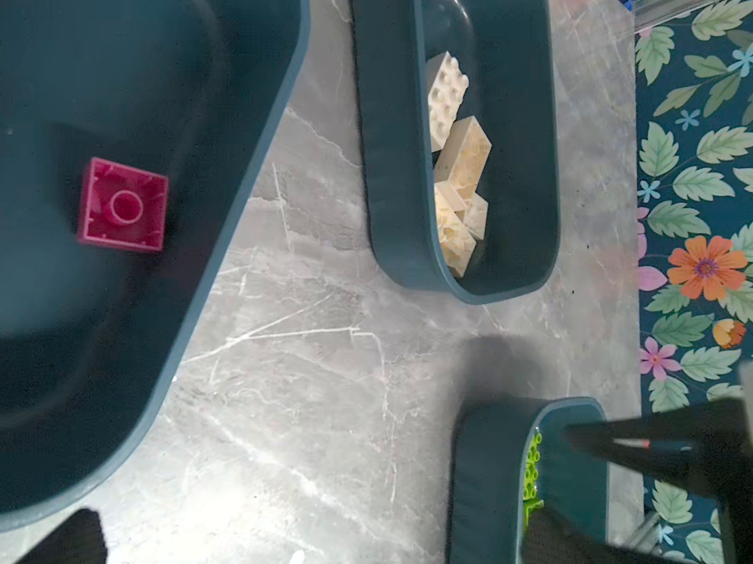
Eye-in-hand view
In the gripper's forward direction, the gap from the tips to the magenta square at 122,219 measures 0.12 m.
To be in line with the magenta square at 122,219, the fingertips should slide 0.08 m to the left.
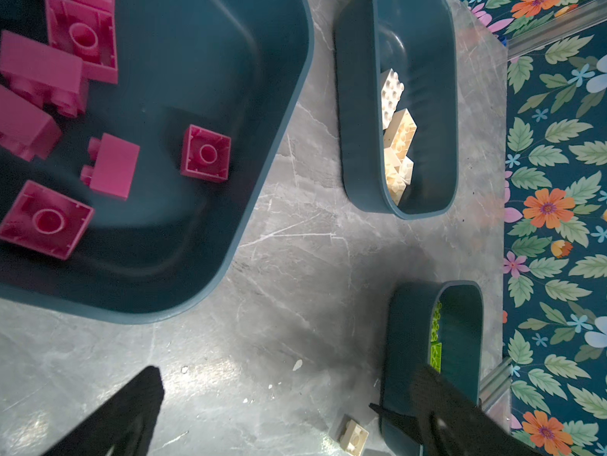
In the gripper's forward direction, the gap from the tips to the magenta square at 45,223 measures 0.07 m.
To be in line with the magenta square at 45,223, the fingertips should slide 0.14 m to the left.
